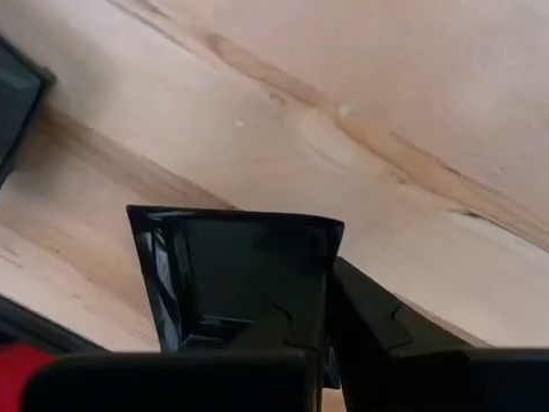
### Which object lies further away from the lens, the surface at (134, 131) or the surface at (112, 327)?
The farther one is the surface at (112, 327).

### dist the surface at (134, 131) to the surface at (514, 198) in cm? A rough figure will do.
Just about 11 centimeters.

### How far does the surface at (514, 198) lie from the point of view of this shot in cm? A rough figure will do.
I'd estimate 10 centimeters.

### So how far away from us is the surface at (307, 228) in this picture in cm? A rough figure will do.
The camera is 11 centimeters from the surface at (307, 228).

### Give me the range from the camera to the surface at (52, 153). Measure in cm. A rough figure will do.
12 centimeters or so.

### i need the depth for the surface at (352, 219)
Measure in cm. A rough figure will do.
11 centimeters from the camera.

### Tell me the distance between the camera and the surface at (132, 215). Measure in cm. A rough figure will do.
About 13 centimeters.

